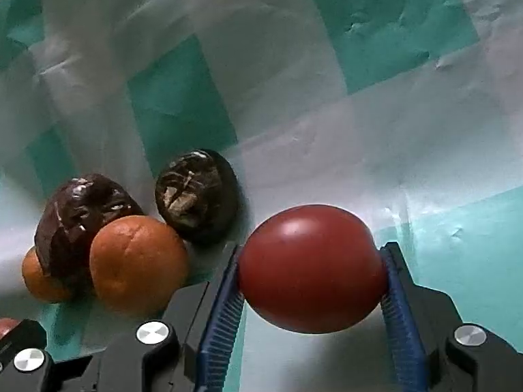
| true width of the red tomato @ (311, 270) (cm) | 3.7 |
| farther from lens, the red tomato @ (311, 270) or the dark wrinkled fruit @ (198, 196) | dark wrinkled fruit |
